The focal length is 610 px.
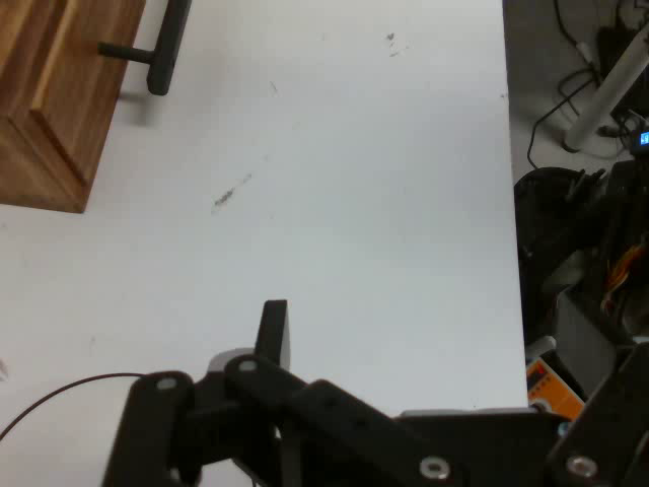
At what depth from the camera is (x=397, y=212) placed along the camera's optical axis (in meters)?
0.509

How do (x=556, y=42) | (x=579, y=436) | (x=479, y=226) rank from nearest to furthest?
1. (x=579, y=436)
2. (x=479, y=226)
3. (x=556, y=42)

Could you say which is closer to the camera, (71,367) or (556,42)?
(71,367)

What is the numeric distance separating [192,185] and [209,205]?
0.078 feet

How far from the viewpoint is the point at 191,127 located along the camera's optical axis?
529mm

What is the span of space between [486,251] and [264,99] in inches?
9.13

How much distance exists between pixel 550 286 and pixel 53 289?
0.698 metres

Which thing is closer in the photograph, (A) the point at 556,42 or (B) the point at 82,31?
(B) the point at 82,31

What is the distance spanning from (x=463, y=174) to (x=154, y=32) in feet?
1.004

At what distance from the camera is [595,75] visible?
1.272m

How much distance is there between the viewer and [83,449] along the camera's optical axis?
42.7 cm

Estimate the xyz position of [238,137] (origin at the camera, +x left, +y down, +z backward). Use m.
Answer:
(0.074, -0.091, -0.527)

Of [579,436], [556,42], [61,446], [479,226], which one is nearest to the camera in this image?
[579,436]

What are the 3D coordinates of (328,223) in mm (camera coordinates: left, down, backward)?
(-2, -16, -502)

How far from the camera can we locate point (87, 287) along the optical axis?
471 millimetres

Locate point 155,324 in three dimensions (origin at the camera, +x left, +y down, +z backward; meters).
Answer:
(0.127, 0.061, -0.463)

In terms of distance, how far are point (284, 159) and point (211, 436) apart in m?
0.406

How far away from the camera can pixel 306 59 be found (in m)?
0.562

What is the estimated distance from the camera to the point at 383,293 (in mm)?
482

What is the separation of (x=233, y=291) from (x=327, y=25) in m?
0.271

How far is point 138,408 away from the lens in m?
0.121

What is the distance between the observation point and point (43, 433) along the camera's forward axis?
16.91 inches

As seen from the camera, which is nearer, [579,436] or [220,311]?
[579,436]
